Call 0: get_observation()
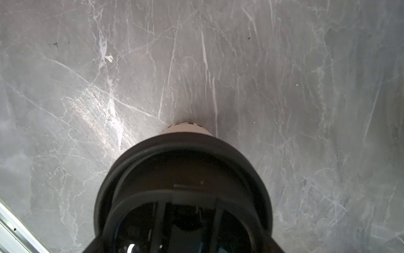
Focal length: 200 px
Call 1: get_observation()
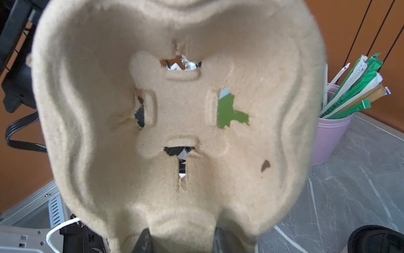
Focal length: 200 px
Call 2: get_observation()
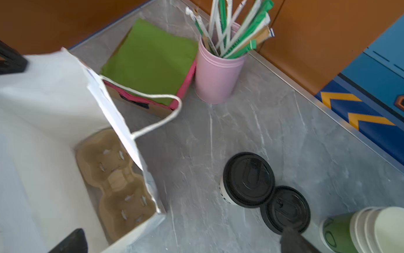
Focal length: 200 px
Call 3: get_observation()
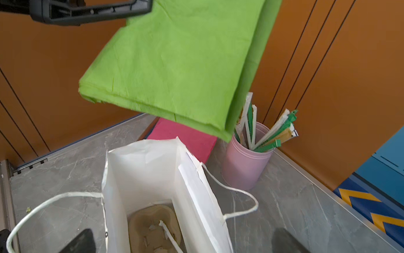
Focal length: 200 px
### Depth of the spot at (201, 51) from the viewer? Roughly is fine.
roughly 155mm

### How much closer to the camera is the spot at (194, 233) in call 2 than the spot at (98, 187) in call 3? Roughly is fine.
108mm

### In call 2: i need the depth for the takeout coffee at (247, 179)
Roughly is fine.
roughly 336mm

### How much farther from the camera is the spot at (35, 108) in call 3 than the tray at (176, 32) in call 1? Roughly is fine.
433mm

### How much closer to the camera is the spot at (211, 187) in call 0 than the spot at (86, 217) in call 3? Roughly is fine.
382mm

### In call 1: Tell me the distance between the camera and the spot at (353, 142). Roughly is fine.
roughly 534mm

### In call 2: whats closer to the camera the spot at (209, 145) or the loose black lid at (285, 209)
the loose black lid at (285, 209)

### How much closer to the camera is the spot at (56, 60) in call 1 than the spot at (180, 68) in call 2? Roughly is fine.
431mm

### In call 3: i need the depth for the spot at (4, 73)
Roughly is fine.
roughly 421mm

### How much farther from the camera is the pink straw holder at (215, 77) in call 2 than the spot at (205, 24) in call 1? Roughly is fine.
365mm

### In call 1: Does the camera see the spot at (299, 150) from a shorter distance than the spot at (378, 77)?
yep

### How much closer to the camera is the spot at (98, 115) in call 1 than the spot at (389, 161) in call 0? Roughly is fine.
144mm

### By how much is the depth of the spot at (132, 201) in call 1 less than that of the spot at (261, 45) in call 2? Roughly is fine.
528mm

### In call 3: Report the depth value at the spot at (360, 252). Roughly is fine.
roughly 505mm

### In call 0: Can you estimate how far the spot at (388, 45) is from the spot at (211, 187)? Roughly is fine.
roughly 229mm

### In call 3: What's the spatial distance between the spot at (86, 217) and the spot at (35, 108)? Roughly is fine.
roughly 320mm

